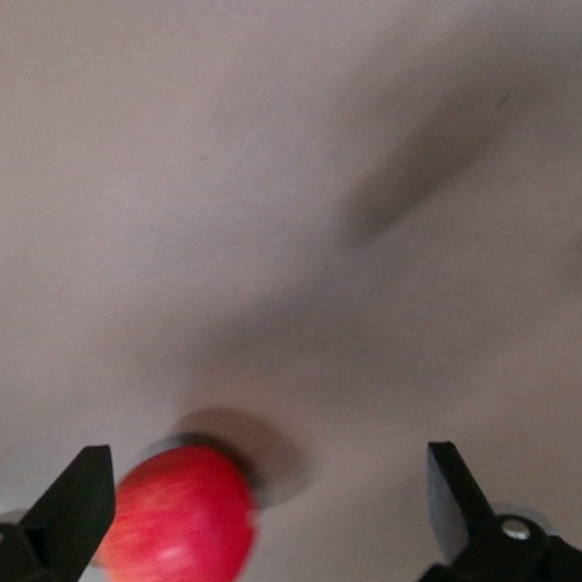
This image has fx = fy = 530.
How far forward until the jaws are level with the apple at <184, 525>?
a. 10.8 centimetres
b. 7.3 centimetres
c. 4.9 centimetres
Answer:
b
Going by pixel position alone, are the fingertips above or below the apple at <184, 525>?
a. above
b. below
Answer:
a
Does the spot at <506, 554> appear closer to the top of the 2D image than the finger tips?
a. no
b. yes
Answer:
a
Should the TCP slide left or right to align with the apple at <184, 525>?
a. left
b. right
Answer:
a
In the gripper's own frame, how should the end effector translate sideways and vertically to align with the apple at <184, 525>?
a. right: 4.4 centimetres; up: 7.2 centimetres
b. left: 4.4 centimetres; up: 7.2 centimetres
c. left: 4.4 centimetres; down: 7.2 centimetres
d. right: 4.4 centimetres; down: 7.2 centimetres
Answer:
c
